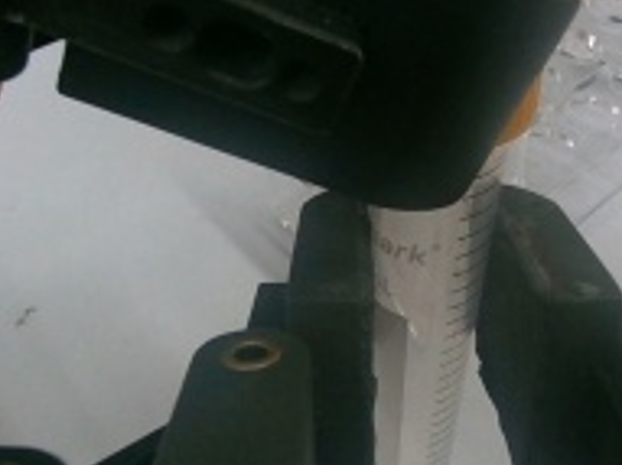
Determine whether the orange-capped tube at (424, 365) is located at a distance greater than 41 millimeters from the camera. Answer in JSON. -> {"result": true}
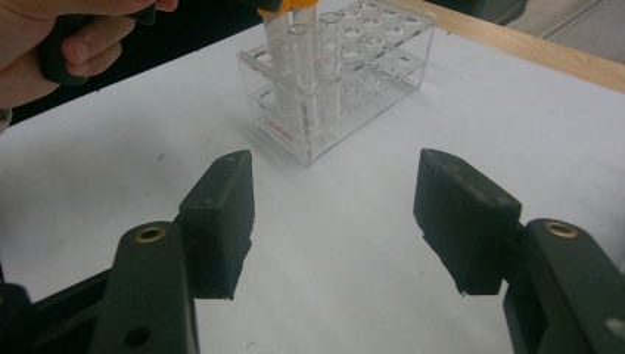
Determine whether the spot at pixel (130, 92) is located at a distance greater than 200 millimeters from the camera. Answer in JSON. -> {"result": true}
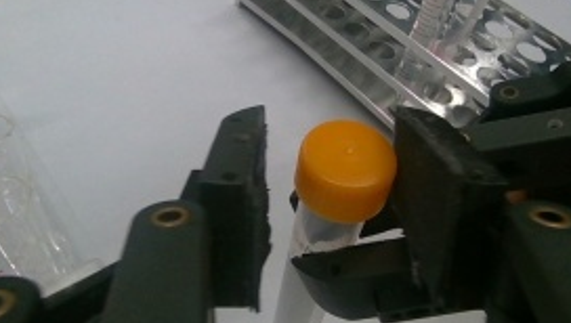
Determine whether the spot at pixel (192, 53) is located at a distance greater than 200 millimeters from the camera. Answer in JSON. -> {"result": true}
